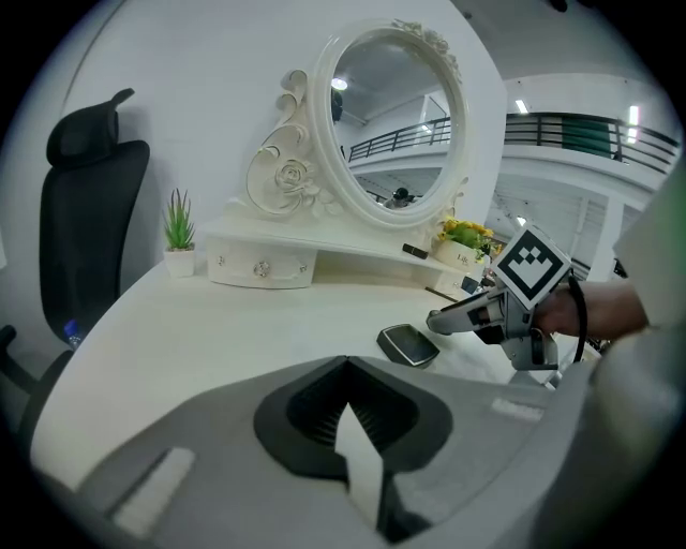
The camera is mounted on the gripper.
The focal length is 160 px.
Q1. Calculate the distance from pixel <209, 169> to pixel <213, 176>. Report lengths in centimeters.
A1. 1.6

Q2. Calculate the distance from pixel <479, 377> to pixel <195, 305>. Report lengths in centimeters.
A2. 40.3

Q3. Calculate the distance from pixel <343, 359> to pixel <204, 195>. Report lengths in centimeters.
A3. 38.6

